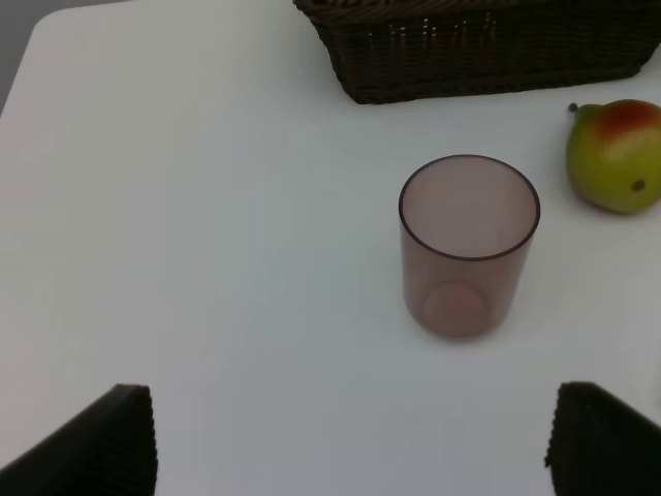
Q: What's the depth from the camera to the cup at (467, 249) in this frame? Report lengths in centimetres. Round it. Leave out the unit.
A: 38
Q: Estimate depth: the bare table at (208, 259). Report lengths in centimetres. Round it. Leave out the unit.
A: 43
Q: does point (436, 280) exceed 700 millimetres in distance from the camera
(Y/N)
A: N
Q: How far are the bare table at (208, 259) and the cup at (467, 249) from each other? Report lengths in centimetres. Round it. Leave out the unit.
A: 17
